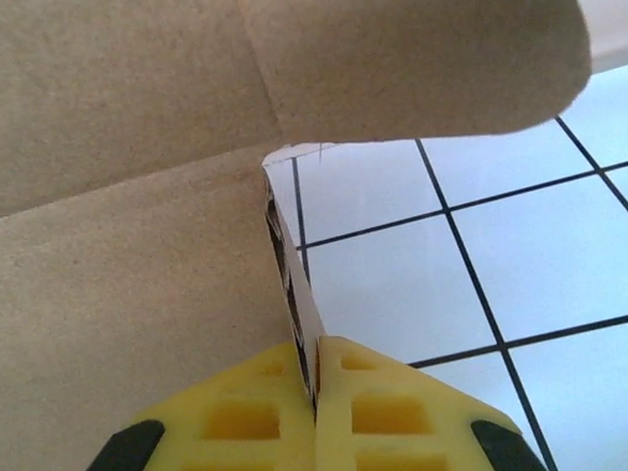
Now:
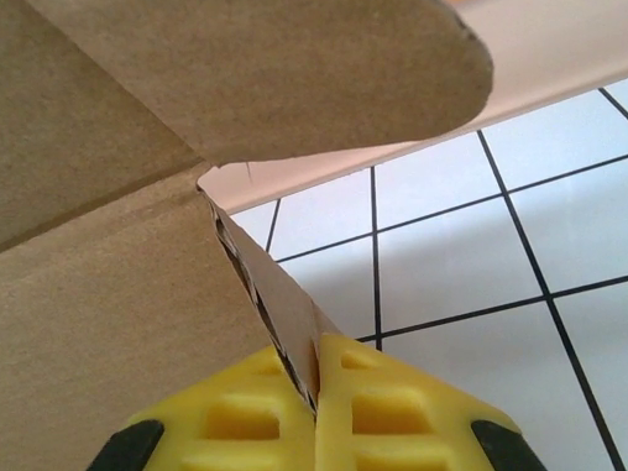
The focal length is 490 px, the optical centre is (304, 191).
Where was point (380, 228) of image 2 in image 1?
[308, 241]
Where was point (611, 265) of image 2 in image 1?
[563, 310]
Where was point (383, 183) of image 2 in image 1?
[308, 183]
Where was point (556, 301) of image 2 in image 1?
[512, 352]
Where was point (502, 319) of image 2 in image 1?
[456, 371]
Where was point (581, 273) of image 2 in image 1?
[534, 319]
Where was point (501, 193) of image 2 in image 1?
[442, 210]
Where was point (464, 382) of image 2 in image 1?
hidden
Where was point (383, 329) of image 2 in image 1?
hidden
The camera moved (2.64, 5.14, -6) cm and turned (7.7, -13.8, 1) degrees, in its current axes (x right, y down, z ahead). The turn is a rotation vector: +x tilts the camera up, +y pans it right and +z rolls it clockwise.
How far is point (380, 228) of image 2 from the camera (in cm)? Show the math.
In image 1: (308, 241)
Lens distortion: small
Corrected for the turn = (308, 241) rotated by (-7.7, 13.8, -1) degrees = (432, 311)
Parallax in y = 311 - 228 = 83 px
Pixels from centre = 311 - 191 = 120 px
Depth = (focal length * move down - pixels from centre * move ahead) / parallax = (490 * 5.14 - 120 * (-6)) / 83 = (2518.6 - (-720)) / 83 = 3238.6 / 83 = 39.0 cm
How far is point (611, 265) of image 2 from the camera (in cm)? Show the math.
In image 1: (563, 310)
Lens distortion: small
Corrected for the turn = (563, 310) rotated by (-7.7, 13.8, -1) degrees = (762, 406)
Parallax in x = 762 - 611 = 151 px
Pixels from centre = 762 - 304 = 458 px
Depth = (focal length * move right - pixels from centre * move ahead) / parallax = (490 * 2.64 - 458 * (-6)) / 151 = (1293.6 - (-2748)) / 151 = 4041.6 / 151 = 26.8 cm
